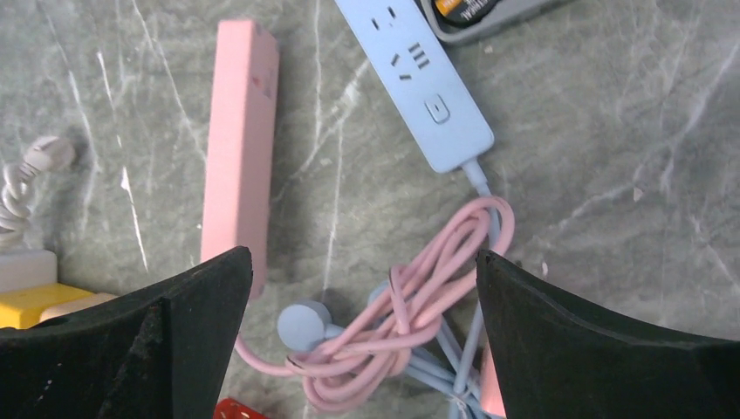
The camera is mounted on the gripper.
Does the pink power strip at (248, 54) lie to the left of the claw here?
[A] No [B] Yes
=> B
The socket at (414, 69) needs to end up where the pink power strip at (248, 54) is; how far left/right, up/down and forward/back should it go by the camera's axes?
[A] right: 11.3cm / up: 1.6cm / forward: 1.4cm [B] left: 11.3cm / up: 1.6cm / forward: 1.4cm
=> B
